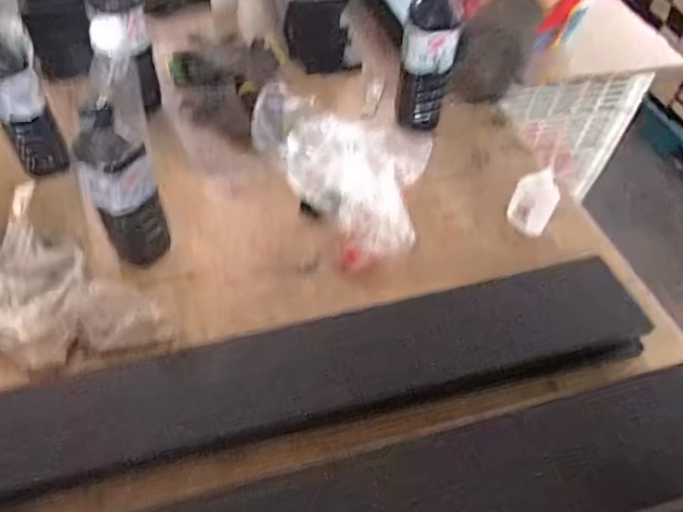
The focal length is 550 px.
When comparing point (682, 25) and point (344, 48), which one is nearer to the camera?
point (344, 48)

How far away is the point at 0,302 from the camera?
0.53 meters

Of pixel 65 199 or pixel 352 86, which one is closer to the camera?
pixel 65 199

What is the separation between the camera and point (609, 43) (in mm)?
1310

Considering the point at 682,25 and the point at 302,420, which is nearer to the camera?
the point at 302,420

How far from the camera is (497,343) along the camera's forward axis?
0.57m

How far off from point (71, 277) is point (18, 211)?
0.389ft

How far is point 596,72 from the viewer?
4.365 feet

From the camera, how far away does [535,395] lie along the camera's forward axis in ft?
1.85

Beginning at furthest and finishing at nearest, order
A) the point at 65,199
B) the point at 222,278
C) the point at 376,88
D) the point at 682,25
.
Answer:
1. the point at 682,25
2. the point at 376,88
3. the point at 65,199
4. the point at 222,278

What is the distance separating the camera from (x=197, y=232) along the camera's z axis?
63.4cm

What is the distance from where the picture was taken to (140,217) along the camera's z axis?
543 mm

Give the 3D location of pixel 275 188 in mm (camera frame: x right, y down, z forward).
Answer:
(-85, -86, 694)

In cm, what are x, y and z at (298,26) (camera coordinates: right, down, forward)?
(-6.5, -34.1, 81.9)

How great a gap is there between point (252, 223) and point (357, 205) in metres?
0.14

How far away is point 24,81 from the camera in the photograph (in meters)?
0.58

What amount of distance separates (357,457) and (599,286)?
286 mm

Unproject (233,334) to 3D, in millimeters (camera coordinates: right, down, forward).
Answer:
(-111, 80, 551)

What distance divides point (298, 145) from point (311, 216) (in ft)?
0.28

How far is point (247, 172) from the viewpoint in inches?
27.97

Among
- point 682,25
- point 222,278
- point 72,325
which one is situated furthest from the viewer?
point 682,25

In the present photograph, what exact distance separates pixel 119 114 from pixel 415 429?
18.78 inches

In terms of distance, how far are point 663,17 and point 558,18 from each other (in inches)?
43.39
